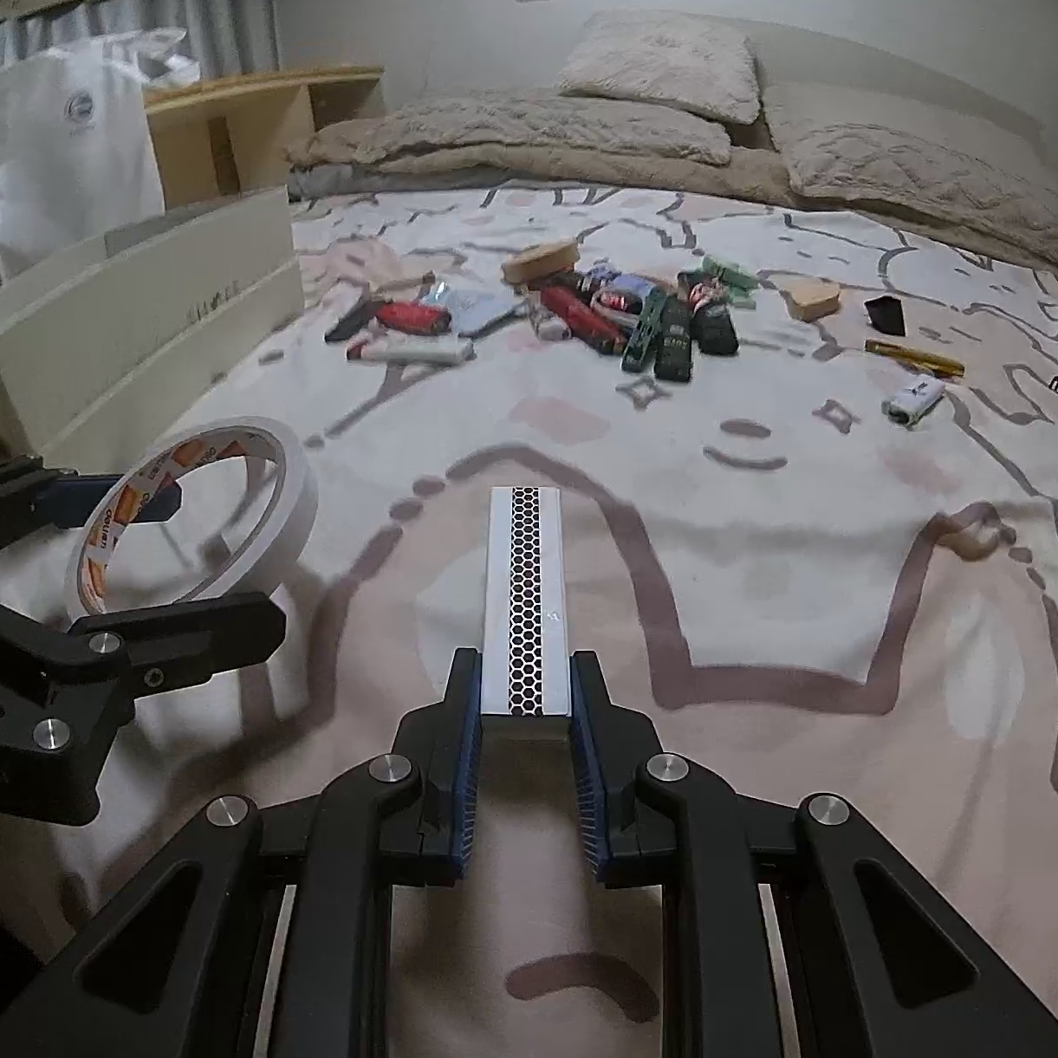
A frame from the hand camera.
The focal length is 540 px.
Q1. What's the actual width across the honeycomb strip (centimetres)? Tell me briefly.
A1. 1.9 cm or so.

Q2. depth of the honeycomb strip
(in centimetres) Answer in a sentence.
A2. It's 12.5 cm away.

Q3. What's the camera's distance to the gold stick (centimetres)? Answer in a sentence.
A3. The gold stick sits about 28.2 cm away.

